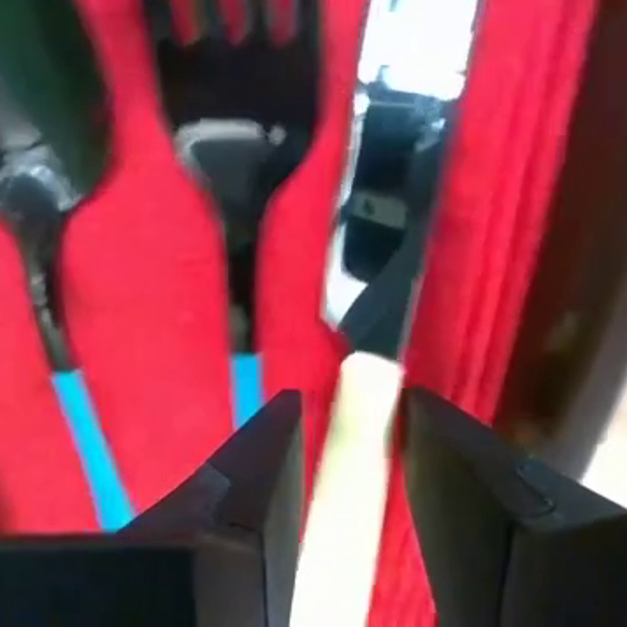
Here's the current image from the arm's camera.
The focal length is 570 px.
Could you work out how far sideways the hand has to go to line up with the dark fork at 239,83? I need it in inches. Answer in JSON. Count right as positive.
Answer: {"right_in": -0.7}
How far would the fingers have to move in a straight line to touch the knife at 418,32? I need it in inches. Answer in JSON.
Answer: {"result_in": 2.6}
